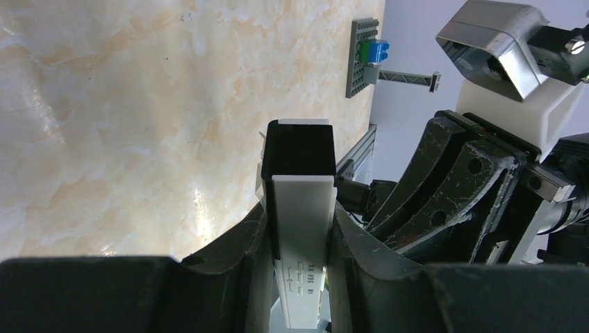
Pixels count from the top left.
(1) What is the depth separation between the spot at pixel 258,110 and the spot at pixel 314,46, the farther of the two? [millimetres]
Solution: 79
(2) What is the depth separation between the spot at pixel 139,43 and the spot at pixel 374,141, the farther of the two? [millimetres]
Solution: 676
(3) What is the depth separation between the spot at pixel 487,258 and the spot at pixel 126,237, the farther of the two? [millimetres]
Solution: 44
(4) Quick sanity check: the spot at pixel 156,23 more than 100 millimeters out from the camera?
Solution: yes
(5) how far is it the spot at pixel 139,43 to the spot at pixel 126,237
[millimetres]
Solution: 127
